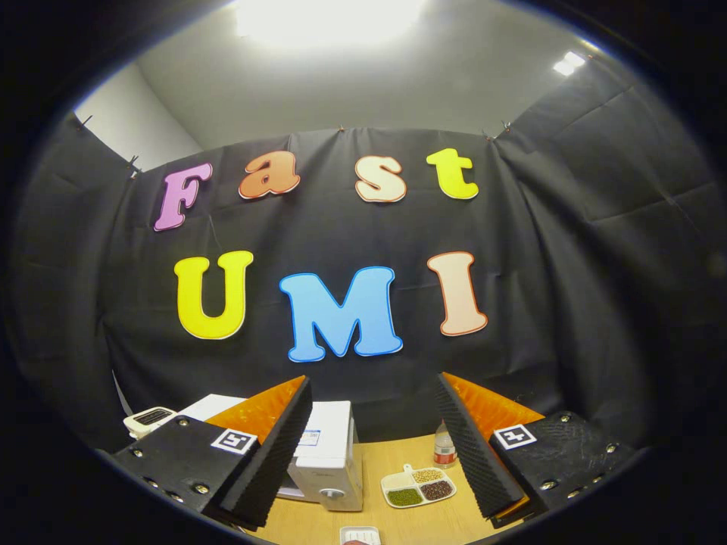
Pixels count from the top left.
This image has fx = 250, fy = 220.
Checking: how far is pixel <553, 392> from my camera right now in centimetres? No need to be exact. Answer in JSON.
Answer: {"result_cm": 57}
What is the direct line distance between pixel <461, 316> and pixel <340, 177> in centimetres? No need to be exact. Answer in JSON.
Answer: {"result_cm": 67}
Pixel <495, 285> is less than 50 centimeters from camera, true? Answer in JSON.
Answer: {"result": false}
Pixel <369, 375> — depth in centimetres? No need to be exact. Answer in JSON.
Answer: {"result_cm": 67}
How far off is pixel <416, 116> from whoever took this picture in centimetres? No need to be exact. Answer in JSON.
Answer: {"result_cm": 171}
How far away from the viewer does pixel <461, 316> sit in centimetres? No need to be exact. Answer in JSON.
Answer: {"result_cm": 71}
